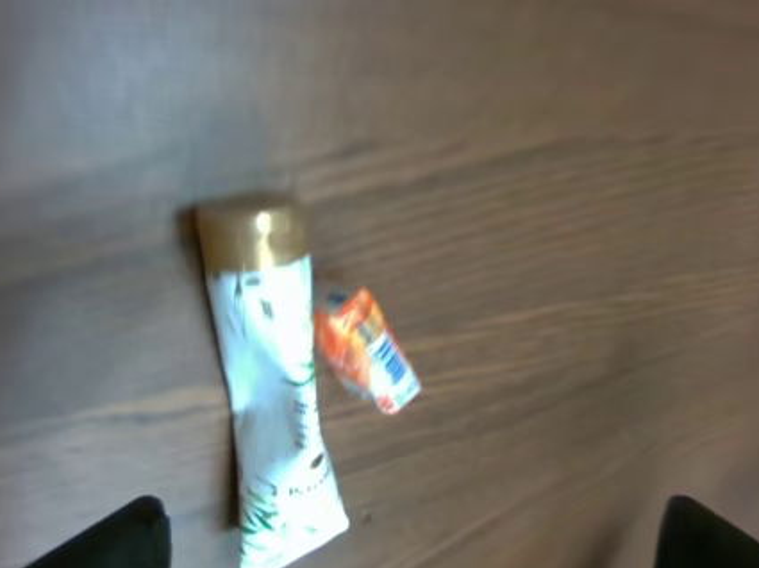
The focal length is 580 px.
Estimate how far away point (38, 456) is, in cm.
27.4
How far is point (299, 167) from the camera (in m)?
0.306
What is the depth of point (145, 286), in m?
0.281
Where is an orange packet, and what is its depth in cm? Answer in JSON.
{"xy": [358, 345], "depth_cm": 29.3}
